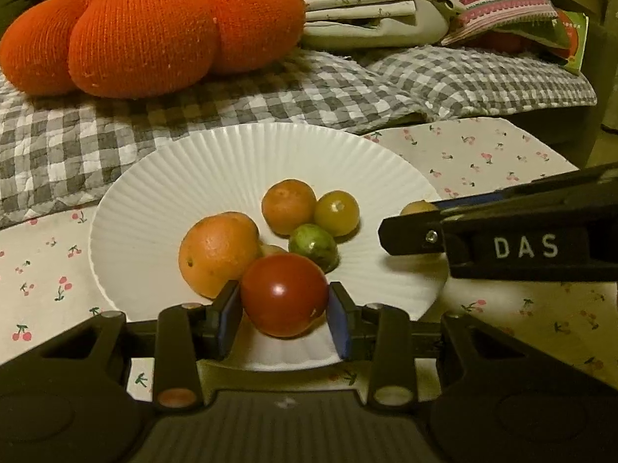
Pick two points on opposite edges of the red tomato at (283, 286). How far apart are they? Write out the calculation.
Physical size ≈ 3.5 cm
Edges: (275, 253), (295, 337)
Size in the image = √((295 - 275)² + (337 - 253)²) = 86 px
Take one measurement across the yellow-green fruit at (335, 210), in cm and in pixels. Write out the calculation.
Physical size ≈ 3.0 cm
Edges: (319, 198), (358, 227)
Size in the image = √((358 - 319)² + (227 - 198)²) = 49 px
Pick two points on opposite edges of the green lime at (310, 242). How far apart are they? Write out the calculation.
Physical size ≈ 3.1 cm
Edges: (293, 232), (339, 260)
Size in the image = √((339 - 293)² + (260 - 232)²) = 54 px
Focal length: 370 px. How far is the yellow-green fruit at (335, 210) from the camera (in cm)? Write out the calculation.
Distance from the camera = focal length × physical size / size in the image = 370 × 3.0 / 49 = 22.7 cm
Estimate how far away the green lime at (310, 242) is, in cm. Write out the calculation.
Distance from the camera = focal length × physical size / size in the image = 370 × 3.1 / 54 = 21.2 cm
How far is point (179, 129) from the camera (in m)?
0.30
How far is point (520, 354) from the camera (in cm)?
6.6
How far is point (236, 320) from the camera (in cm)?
12.7
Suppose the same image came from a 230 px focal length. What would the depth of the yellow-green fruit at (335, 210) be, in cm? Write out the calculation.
Distance from the camera = focal length × physical size / size in the image = 230 × 3.0 / 49 = 14.1 cm
